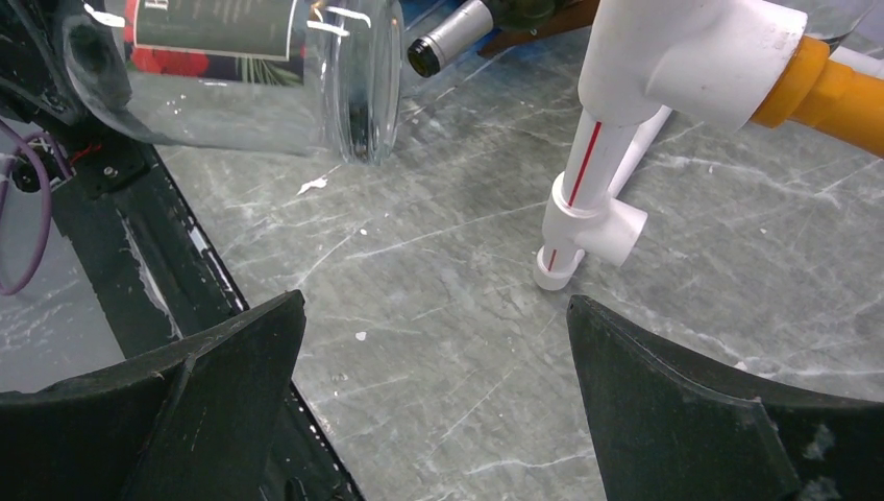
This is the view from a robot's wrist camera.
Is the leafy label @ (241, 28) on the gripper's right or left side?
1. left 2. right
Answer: 1. left
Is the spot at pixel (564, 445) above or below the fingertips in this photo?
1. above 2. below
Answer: 2. below
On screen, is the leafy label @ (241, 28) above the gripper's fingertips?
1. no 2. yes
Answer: 2. yes
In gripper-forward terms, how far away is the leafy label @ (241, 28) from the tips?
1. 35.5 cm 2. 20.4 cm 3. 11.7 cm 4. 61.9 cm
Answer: 3. 11.7 cm
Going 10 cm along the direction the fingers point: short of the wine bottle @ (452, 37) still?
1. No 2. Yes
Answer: 2. Yes
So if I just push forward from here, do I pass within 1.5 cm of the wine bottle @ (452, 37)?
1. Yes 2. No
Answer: 2. No
